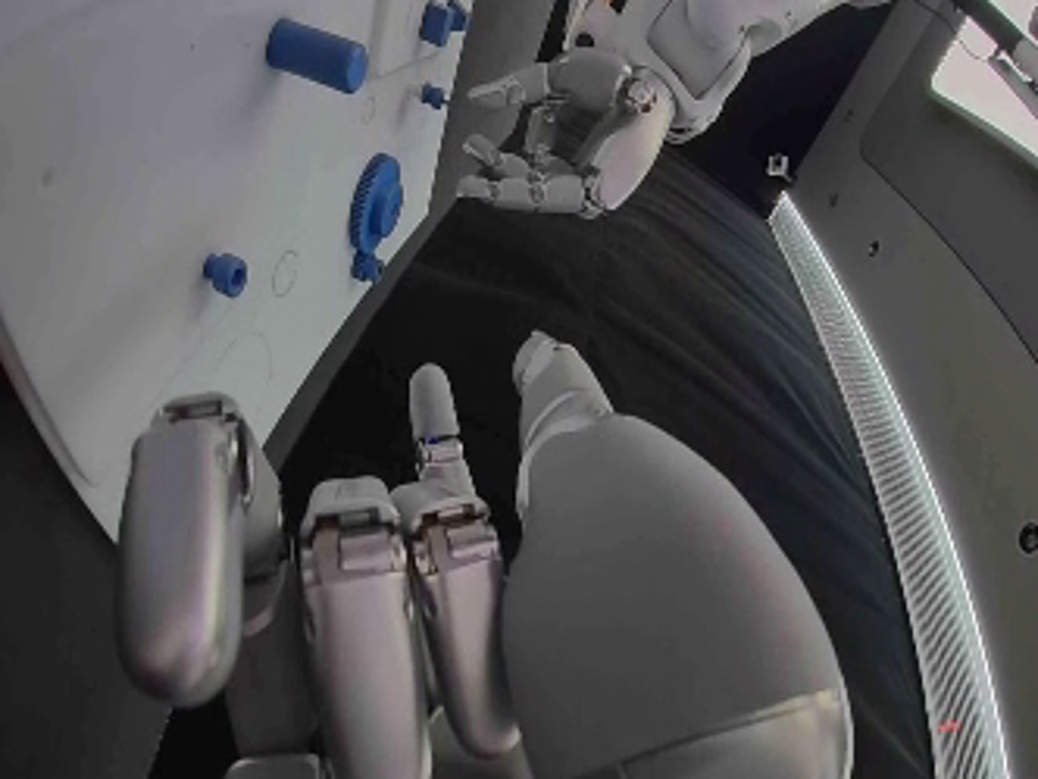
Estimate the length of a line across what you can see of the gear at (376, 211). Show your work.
Real span: about 7.7 cm
Opposite edges: (376, 157), (376, 276)
Apparent span = 276 - 157 = 119 px
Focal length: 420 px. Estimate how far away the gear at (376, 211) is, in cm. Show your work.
Depth = focal length * real span / apparent span = 420 * 7.7 / 119 = 27.2 cm
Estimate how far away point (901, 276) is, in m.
1.805
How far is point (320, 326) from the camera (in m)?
0.286
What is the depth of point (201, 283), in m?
0.133
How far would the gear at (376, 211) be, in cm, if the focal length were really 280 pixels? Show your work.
Depth = focal length * real span / apparent span = 280 * 7.7 / 119 = 18.1 cm
